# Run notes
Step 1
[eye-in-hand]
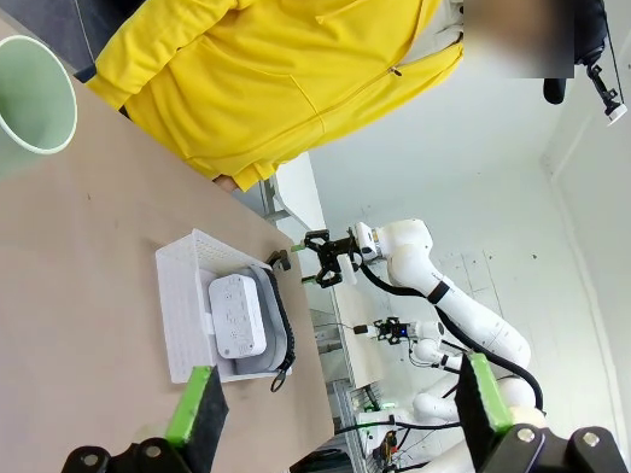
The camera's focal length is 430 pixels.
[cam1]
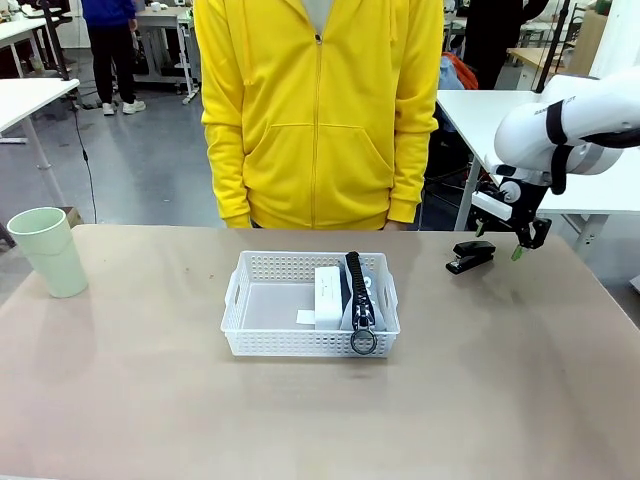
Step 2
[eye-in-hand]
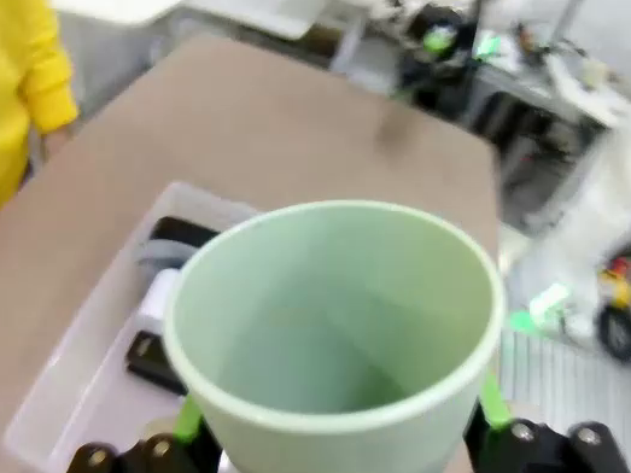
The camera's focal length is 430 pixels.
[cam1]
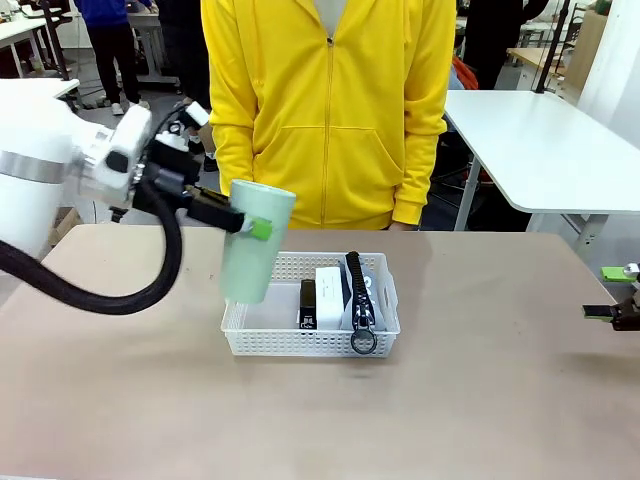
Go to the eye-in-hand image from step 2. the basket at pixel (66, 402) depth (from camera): 0.3 m.
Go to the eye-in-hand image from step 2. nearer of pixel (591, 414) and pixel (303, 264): Pixel (303, 264).
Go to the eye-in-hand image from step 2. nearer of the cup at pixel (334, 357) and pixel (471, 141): The cup at pixel (334, 357).
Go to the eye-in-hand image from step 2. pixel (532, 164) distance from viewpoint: 2.1 m.
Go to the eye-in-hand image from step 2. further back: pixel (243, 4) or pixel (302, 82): Pixel (243, 4).
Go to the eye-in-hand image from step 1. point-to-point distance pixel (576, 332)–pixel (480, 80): 2.2 m.
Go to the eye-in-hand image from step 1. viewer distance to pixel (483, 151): 3.5 m.
